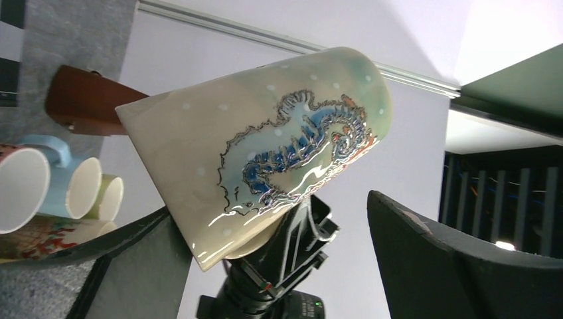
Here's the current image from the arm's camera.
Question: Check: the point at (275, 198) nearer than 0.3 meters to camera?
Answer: yep

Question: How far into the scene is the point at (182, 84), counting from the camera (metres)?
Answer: 0.731 meters

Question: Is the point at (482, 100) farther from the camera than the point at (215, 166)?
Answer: yep

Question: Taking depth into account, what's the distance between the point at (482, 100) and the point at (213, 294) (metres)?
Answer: 1.225 meters

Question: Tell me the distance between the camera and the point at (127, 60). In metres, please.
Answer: 0.705 meters

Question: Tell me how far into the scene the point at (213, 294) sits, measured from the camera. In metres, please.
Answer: 0.708 meters

